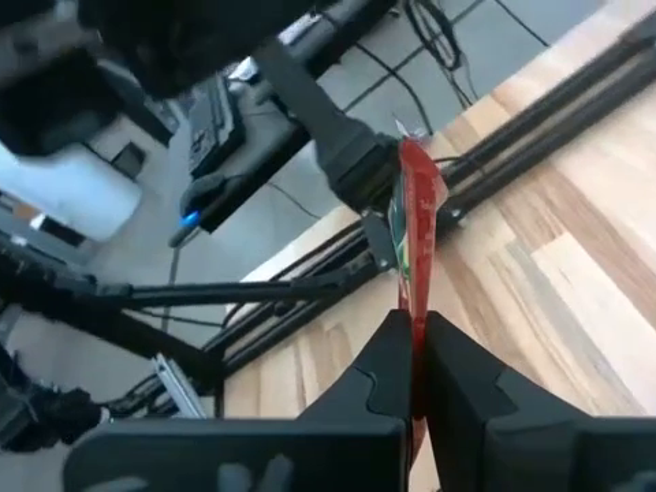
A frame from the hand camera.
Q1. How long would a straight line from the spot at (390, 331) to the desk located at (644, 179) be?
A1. Close to 43.0 centimetres.

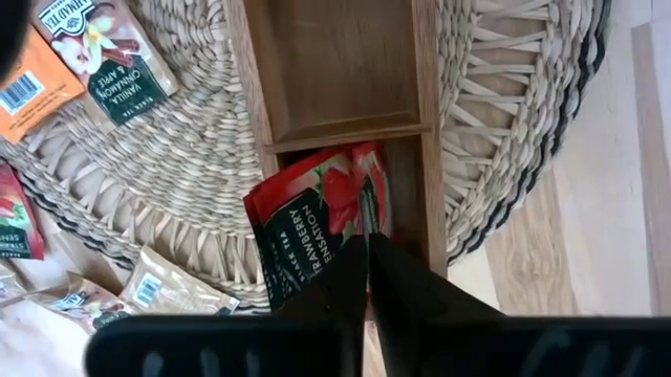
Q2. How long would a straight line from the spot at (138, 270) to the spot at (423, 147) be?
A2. Close to 21.5 centimetres.

